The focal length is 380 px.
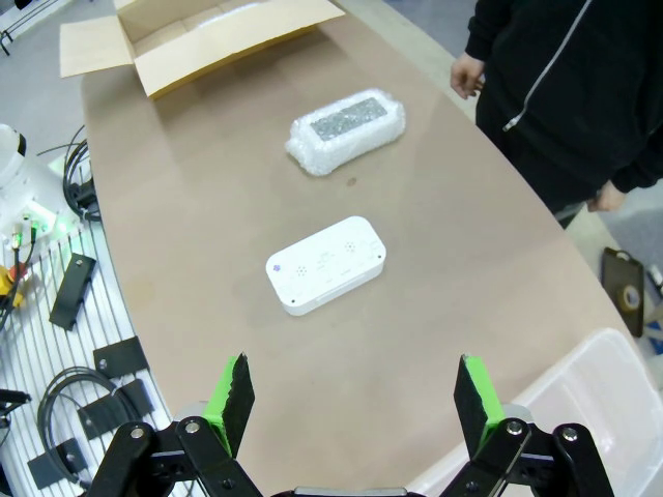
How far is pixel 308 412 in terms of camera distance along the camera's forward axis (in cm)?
41.3

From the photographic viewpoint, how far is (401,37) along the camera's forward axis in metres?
1.87

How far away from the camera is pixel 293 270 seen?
42.6 centimetres

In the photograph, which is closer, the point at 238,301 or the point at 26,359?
the point at 238,301

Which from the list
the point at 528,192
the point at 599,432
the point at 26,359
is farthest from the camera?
the point at 26,359

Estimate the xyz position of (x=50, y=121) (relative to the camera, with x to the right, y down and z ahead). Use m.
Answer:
(-1.854, -0.895, 1.860)

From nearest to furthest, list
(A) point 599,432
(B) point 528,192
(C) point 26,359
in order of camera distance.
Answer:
(A) point 599,432
(B) point 528,192
(C) point 26,359

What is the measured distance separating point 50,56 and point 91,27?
2.78 meters

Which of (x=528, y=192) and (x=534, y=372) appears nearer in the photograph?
(x=534, y=372)

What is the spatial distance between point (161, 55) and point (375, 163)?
1.277ft

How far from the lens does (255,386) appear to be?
424 mm

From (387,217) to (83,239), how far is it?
0.61 m

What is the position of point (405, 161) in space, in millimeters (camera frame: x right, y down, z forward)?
(109, -143, 540)

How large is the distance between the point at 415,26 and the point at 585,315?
2.08 meters

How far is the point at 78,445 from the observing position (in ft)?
1.66

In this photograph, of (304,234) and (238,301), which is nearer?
(238,301)

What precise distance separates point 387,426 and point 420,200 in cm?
30.3

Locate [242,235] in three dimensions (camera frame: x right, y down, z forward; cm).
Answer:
(-12.0, -3.0, 49.8)

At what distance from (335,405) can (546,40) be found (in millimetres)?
620

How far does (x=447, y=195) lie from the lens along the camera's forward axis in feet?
1.70

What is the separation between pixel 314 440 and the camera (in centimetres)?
40.0

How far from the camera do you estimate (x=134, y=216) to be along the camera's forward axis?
0.51 meters

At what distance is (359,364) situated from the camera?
43.4 cm
